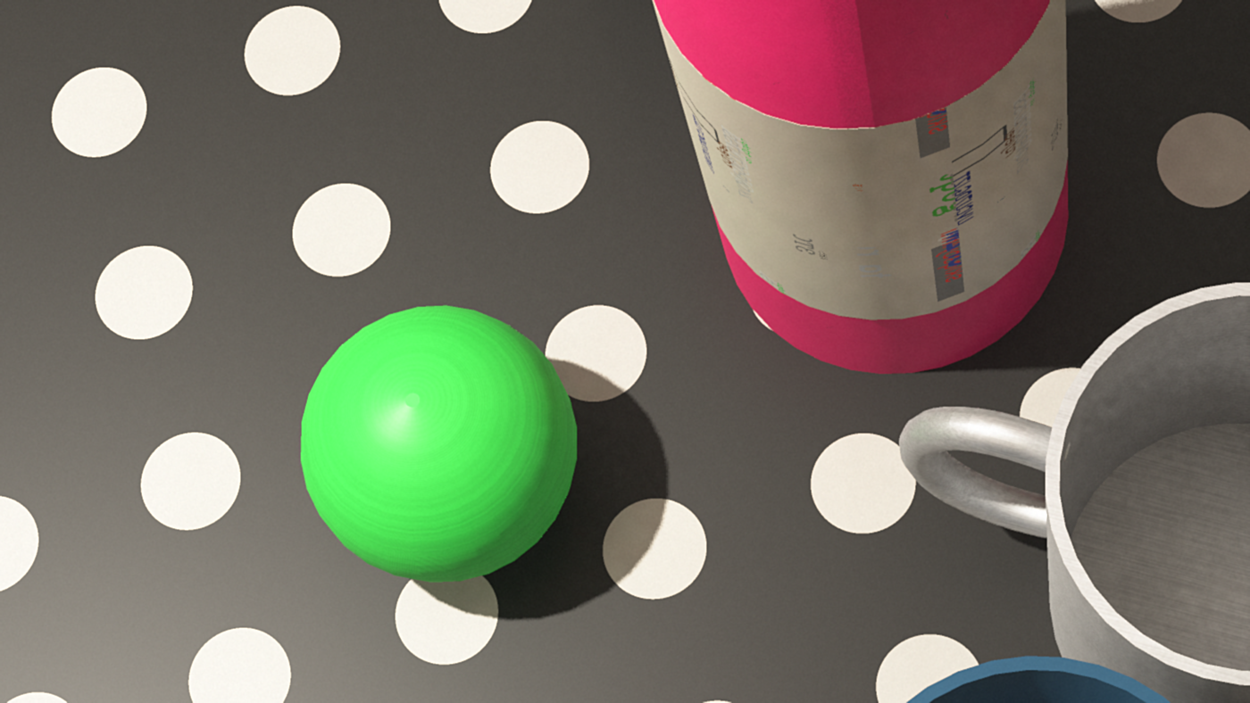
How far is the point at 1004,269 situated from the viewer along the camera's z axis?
0.78 m

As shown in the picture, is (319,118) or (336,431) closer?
(336,431)

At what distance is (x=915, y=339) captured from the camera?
0.80 meters

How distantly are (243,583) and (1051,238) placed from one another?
218 millimetres

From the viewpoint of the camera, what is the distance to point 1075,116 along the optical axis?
2.746 feet

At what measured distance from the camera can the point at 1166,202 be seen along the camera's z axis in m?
0.83

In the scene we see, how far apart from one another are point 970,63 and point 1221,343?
0.394 ft

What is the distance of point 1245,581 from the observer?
2.583 feet

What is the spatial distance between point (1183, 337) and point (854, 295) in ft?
0.26

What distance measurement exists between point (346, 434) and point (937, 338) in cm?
14.6

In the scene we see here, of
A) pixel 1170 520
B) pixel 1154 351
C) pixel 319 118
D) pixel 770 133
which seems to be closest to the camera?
pixel 770 133

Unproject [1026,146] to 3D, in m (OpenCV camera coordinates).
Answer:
(0.088, -0.045, 0.726)

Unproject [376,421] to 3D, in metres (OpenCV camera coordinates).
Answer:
(-0.058, 0.016, 0.764)

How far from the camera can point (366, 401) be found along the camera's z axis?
0.77 meters

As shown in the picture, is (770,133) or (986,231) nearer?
(770,133)

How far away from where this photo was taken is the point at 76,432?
2.770 ft

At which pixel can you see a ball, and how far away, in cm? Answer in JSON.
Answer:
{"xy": [438, 443], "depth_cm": 76.1}

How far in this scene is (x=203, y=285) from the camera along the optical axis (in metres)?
0.85
